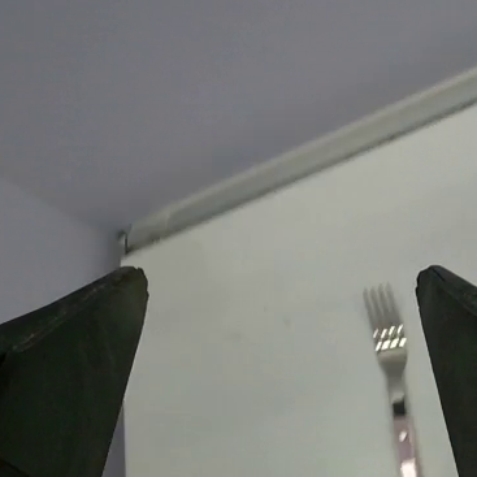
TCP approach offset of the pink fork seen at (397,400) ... 55 millimeters.
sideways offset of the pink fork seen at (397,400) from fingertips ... Right 83 millimeters.
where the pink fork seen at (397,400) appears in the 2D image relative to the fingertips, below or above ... Below.
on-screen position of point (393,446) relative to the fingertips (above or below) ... Below.
